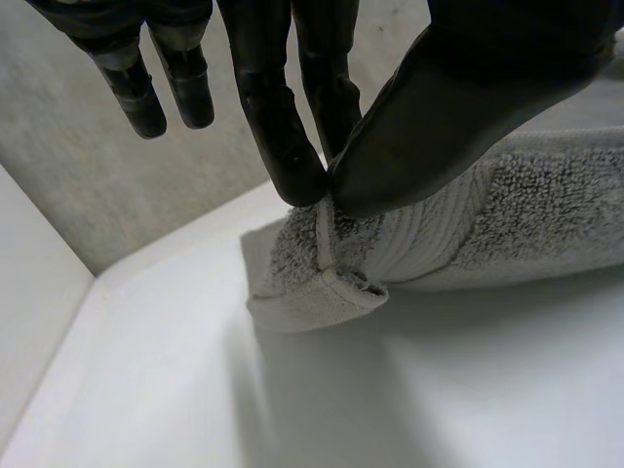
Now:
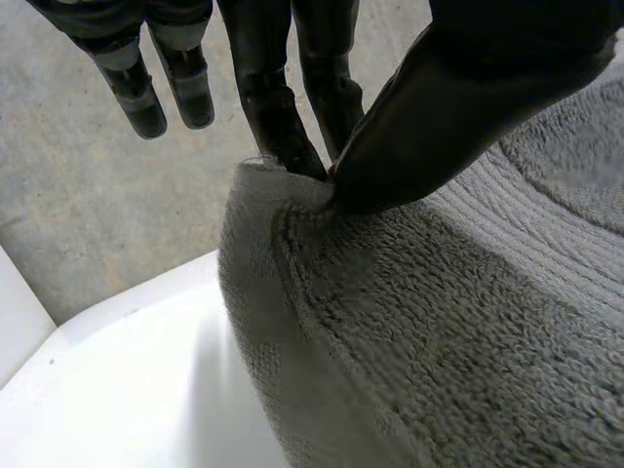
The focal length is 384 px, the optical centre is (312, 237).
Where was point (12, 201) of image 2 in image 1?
[51, 189]
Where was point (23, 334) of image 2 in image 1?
[78, 283]
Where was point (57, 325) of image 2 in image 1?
[95, 276]
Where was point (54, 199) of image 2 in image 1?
[81, 185]
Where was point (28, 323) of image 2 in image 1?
[78, 275]
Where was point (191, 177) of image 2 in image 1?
[181, 162]
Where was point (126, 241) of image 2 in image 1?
[137, 212]
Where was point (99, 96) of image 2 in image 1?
[106, 105]
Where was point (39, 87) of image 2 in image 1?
[61, 102]
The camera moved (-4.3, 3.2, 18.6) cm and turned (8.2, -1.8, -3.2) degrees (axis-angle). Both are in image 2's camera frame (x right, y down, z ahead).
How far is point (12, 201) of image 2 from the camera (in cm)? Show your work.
In image 1: (51, 189)
Lens distortion: small
Without the rotation = (51, 189) rotated by (-8.2, 1.8, 3.2) degrees = (72, 231)
Disparity in x = 72 - 12 = 60 px
Pixels from centre = 72 - 312 = -240 px
Depth = (focal length * move right - pixels from centre * move ahead) / disparity = (384 * (-4.3) - (-240) * 18.6) / 60 = (-1651.2 - (-4464)) / 60 = 2812.8 / 60 = 46.9 cm
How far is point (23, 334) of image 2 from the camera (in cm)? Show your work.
In image 1: (78, 283)
Lens distortion: small
Without the rotation = (78, 283) rotated by (-8.2, 1.8, 3.2) degrees = (85, 326)
Disparity in x = 85 - 23 = 62 px
Pixels from centre = 85 - 312 = -227 px
Depth = (focal length * move right - pixels from centre * move ahead) / disparity = (384 * (-4.3) - (-227) * 18.6) / 62 = (-1651.2 - (-4222.2)) / 62 = 2571 / 62 = 41.5 cm
